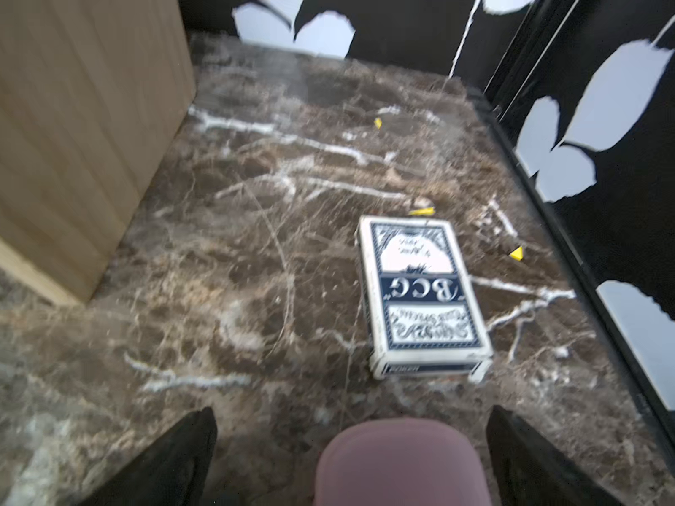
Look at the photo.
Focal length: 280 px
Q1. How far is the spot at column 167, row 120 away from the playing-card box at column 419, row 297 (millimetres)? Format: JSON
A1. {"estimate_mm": 217}

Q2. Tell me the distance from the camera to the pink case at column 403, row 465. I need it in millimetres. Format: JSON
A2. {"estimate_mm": 121}

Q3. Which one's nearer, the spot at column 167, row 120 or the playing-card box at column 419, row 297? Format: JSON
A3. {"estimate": "playing-card box at column 419, row 297"}

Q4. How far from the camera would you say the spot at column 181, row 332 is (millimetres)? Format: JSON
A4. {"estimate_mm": 151}

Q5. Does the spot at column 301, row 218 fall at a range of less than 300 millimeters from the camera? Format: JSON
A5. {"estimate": true}

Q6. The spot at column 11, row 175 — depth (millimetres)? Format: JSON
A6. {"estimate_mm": 106}

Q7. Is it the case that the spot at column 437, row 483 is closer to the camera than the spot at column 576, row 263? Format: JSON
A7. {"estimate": true}

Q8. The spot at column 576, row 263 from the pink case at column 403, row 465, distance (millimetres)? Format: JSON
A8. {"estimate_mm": 298}

